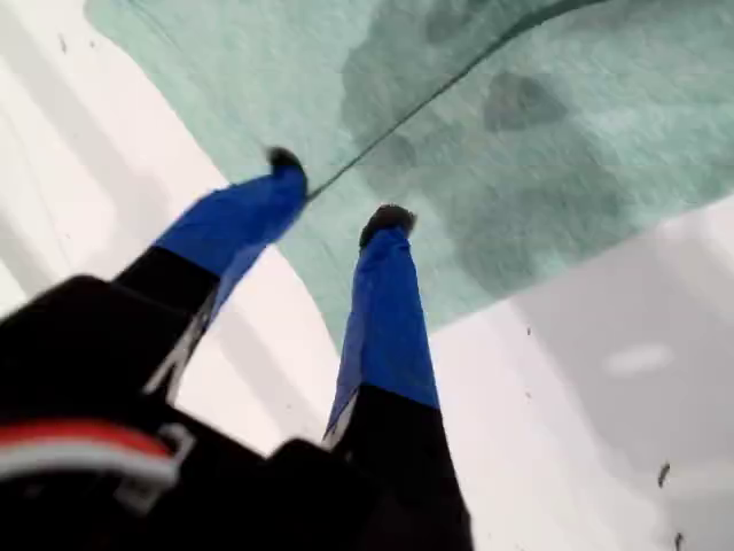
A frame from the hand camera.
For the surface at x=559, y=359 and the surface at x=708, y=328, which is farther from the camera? The surface at x=559, y=359 is the more distant one.
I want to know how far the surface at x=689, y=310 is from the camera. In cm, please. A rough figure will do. The camera is 18 cm from the surface at x=689, y=310.
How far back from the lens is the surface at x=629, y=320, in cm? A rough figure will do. It's 19 cm away.
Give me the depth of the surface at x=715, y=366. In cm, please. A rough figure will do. It's about 18 cm away.
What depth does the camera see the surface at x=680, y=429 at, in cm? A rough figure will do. The camera is 20 cm from the surface at x=680, y=429.
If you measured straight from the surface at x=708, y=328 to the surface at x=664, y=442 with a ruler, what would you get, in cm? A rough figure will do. roughly 5 cm
